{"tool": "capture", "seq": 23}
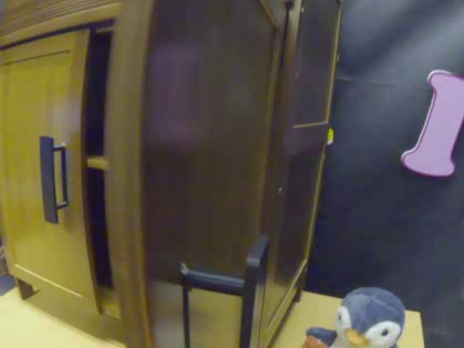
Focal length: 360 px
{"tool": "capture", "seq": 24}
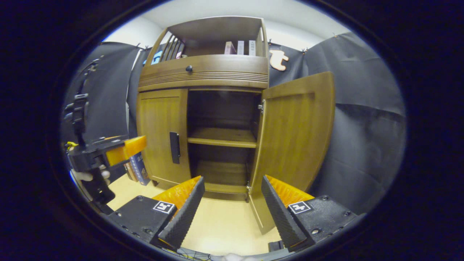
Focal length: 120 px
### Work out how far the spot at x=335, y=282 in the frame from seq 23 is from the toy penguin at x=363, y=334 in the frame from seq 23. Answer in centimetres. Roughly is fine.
54 cm

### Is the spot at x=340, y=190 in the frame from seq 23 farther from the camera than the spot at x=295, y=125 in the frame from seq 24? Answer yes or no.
Yes

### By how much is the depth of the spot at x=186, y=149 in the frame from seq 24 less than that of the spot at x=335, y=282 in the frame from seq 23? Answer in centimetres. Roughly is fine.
47 cm

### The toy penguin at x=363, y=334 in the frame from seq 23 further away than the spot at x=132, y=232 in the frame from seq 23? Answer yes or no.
Yes

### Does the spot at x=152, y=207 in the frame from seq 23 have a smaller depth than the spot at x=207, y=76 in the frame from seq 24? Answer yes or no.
Yes

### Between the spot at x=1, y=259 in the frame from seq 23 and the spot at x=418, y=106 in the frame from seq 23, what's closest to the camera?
The spot at x=1, y=259 in the frame from seq 23

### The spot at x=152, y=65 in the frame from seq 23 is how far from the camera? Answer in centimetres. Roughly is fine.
12 cm

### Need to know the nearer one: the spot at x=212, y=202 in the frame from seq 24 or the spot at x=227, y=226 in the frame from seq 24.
The spot at x=227, y=226 in the frame from seq 24

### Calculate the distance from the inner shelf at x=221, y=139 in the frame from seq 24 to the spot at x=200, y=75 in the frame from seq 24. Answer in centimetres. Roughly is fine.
28 cm

